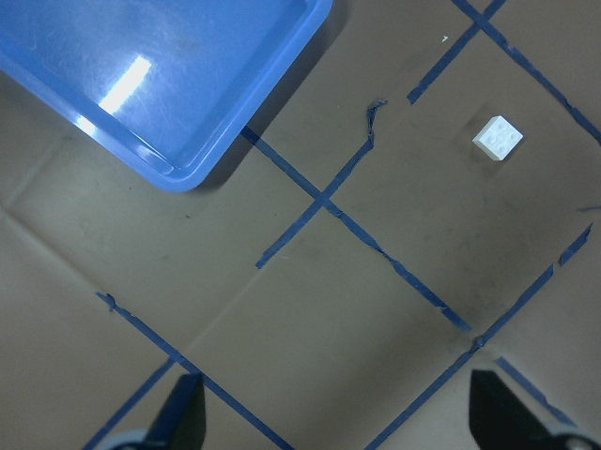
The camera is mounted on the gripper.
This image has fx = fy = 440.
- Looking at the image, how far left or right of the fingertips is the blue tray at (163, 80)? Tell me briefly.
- Should be 15.5 cm left.
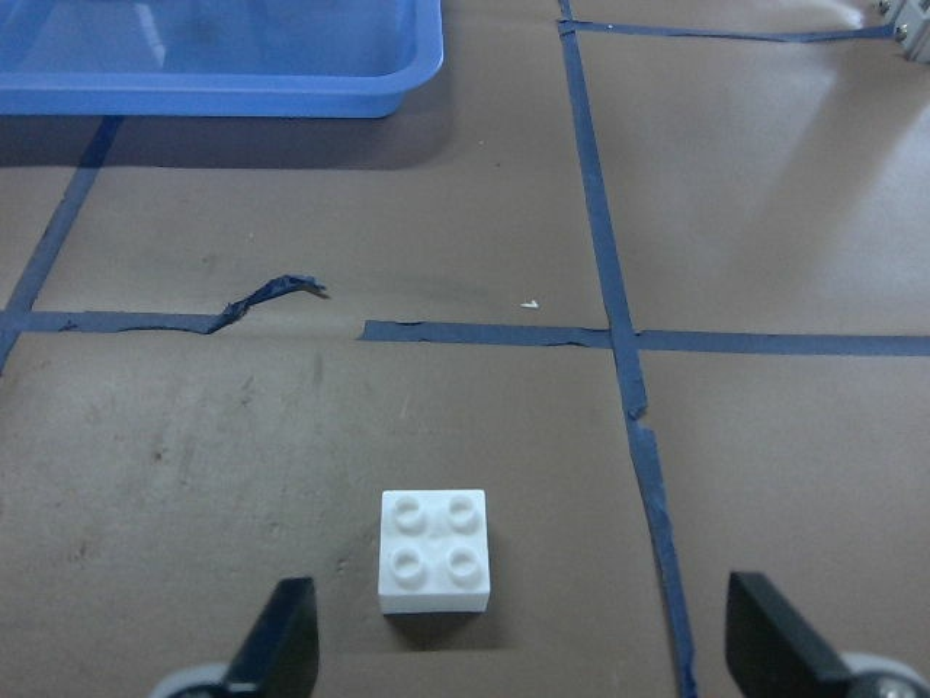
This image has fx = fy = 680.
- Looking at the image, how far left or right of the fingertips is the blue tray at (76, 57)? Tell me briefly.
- Should be 22.6 cm left.
